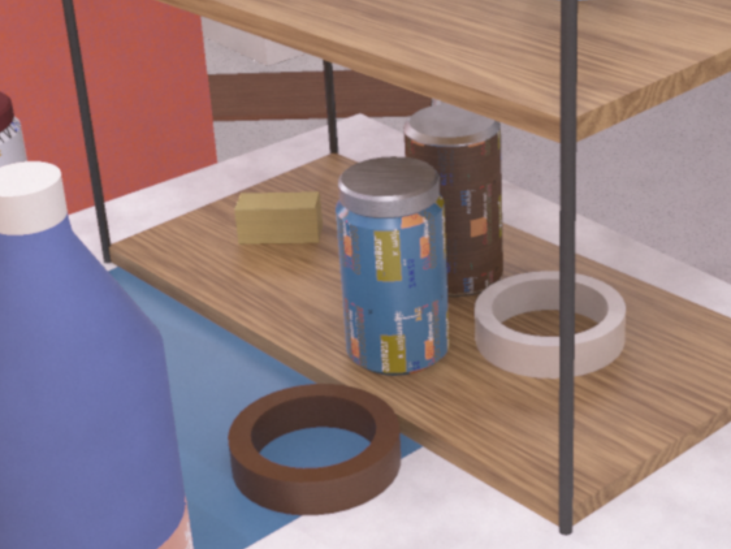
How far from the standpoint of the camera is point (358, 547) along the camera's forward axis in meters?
0.849

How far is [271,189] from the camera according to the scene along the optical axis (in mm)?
1236

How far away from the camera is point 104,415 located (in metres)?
0.568

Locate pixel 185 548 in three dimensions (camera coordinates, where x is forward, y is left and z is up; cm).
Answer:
(63.4, 7.6, -11.5)

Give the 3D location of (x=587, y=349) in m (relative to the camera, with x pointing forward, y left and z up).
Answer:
(0.958, -0.140, -0.047)

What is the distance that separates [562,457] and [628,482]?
7.5cm

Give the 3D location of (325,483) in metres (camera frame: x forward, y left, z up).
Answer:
(0.865, 0.023, -0.120)

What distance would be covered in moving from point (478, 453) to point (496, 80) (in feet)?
0.775

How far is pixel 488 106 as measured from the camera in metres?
0.772

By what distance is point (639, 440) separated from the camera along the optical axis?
900 mm

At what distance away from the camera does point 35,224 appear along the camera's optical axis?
0.554m

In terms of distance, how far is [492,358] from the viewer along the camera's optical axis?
0.982 metres

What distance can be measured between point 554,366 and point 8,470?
1.522 ft

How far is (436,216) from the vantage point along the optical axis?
3.061 ft

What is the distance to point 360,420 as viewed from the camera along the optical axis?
0.937m
